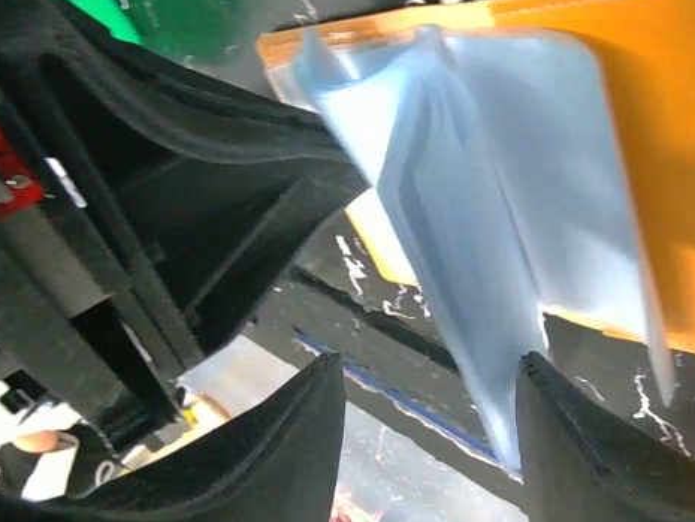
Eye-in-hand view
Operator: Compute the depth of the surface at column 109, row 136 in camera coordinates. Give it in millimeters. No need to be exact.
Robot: Maybe 120 millimeters.
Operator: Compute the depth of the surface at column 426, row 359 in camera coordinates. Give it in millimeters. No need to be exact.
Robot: Maybe 325 millimeters.
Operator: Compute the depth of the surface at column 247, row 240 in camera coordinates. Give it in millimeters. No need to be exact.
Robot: Maybe 165 millimeters.
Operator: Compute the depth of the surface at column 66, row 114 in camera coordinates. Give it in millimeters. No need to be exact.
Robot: Maybe 113 millimeters.
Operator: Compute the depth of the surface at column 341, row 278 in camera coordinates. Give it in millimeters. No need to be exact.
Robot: Maybe 317 millimeters.
